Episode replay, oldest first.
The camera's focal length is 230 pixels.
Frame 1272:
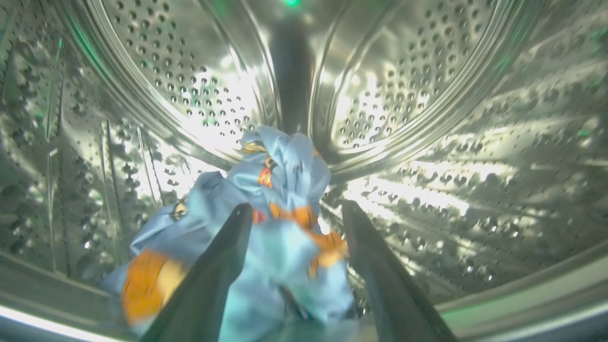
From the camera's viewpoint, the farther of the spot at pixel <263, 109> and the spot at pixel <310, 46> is the spot at pixel <263, 109>.
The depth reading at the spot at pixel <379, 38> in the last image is 26 centimeters.
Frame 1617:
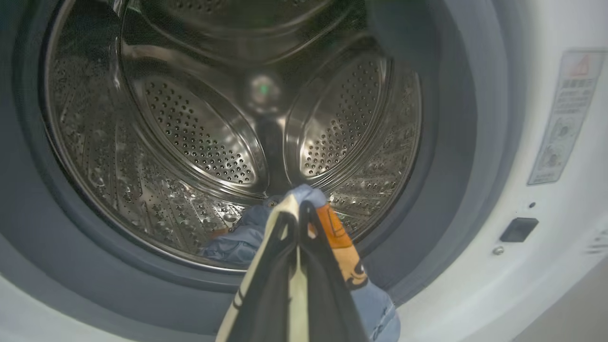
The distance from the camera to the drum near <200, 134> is 48 centimeters.
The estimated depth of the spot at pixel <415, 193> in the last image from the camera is 20 centimeters.
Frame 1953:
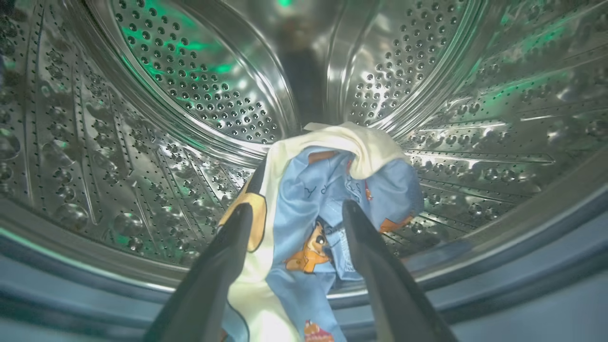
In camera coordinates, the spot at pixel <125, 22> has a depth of 28 centimeters.
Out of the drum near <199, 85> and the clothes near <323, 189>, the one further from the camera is the drum.
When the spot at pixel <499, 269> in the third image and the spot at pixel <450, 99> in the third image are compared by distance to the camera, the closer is the spot at pixel <499, 269> in the third image.
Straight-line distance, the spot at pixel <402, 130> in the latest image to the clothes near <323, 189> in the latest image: 26 centimeters.
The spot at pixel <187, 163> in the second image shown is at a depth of 51 centimeters.
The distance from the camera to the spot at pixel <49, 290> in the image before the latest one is 15 centimeters.
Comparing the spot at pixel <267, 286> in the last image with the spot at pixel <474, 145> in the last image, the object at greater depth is the spot at pixel <474, 145> in the last image.
